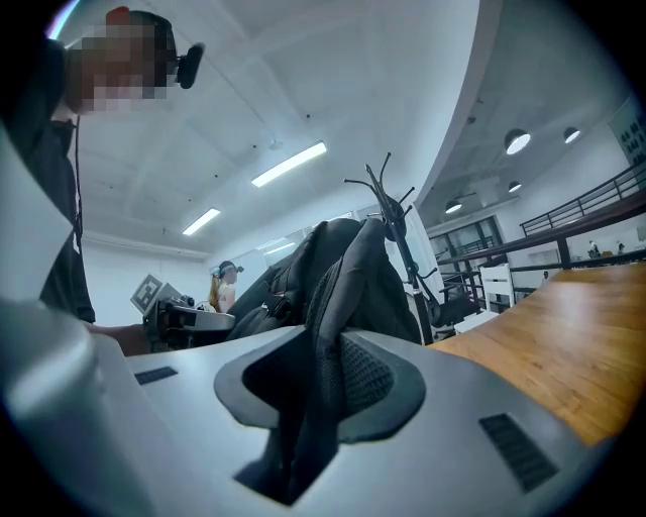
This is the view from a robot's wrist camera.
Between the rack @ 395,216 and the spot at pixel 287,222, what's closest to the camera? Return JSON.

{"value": "rack @ 395,216"}

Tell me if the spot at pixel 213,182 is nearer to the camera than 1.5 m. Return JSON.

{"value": false}

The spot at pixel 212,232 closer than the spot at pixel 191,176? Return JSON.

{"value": false}

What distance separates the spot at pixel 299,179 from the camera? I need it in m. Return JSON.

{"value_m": 2.9}

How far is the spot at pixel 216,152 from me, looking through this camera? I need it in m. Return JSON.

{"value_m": 2.0}

